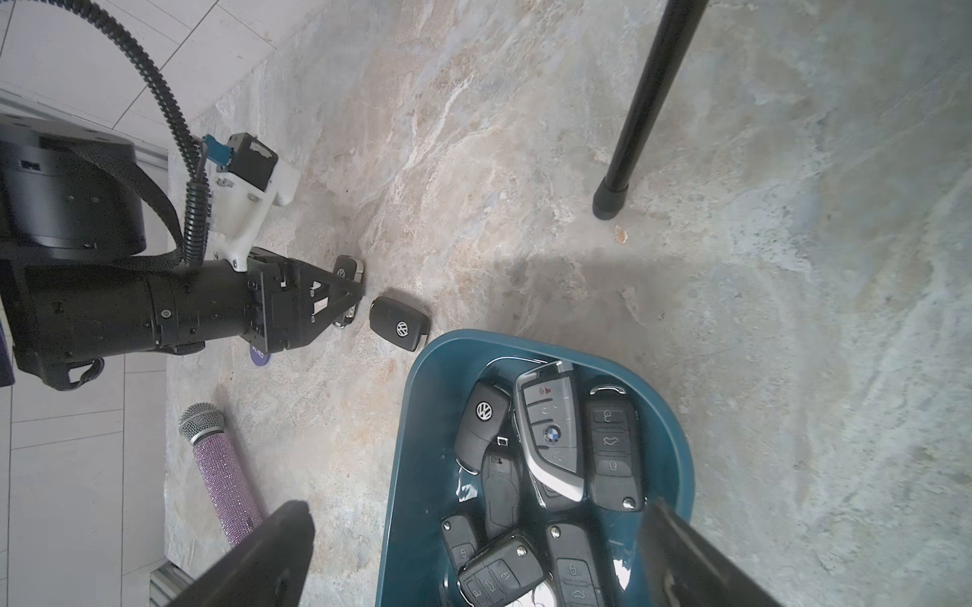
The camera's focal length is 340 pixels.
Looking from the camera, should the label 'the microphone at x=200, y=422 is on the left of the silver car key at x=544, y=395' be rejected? no
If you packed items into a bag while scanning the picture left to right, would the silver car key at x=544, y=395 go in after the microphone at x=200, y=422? yes
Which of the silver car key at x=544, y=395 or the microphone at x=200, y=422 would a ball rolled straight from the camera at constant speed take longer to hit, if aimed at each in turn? the microphone
